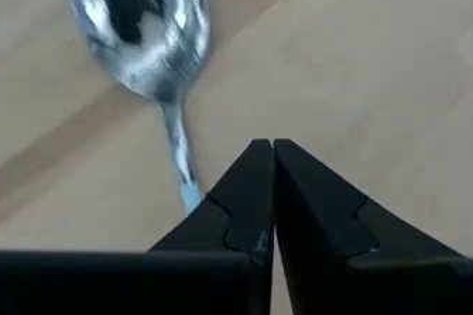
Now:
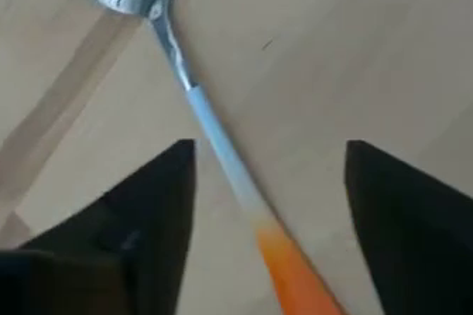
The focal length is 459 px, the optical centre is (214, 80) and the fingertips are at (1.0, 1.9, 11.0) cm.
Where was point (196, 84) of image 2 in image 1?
[193, 180]
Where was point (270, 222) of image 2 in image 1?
out of view
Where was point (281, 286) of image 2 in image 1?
out of view
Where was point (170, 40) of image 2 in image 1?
[177, 129]
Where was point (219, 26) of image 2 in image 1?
[227, 127]
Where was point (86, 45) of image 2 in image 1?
[78, 118]
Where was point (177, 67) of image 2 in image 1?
[178, 158]
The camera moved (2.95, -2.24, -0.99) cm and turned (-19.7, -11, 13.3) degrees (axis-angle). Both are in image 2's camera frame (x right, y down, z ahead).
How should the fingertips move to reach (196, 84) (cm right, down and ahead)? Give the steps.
In image 1: (193, 180)
Lens distortion: small
With the camera's turn undone = (193, 180) rotated by (19.7, 11, -13.3) degrees = (287, 13)
Disparity in x = 287 − 196 = 91 px
Pixels from centre = 287 − 214 = 73 px
Depth = (focal length × move right − pixels from centre × move ahead) ÷ disparity = (459 × 2.95 − 73 × (-0.99)) ÷ 91 = (1354.05 − (-72.27)) ÷ 91 = 1426.32 ÷ 91 = 15.7 cm
Right of the camera = (x − centre x) × depth ÷ focal length = (196 − 214) × 15.7 ÷ 459 = -0.6 cm
Down from the camera = (y − centre y) × depth ÷ focal length = (84 − 80) × 15.7 ÷ 459 = 0.1 cm
From the fingertips = (right, down, depth) − fingertips = (-0.6, 0.1, 15.7) − (1.0, 1.9, 11.0) = (-1.6, -1.8, 4.7) cm
If I closed now, would that point be between the fingertips? no
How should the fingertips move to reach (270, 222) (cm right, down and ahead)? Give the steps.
In image 1: out of view, so can't triangulate
Depth ≈ 16.3 cm
Right of the camera = (x − centre x) × depth ÷ focal length = (270 − 214) × 16.3 ÷ 459 = 2.0 cm
Down from the camera = (y − centre y) × depth ÷ focal length = (222 − 80) × 16.3 ÷ 459 = 5.0 cm
From the fingertips = (right, down, depth) − fingertips = (2.0, 5.0, 16.3) − (1.0, 1.9, 11.0) = (1.0, 3.1, 5.3) cm
If I closed now, would that point be between the fingertips? no
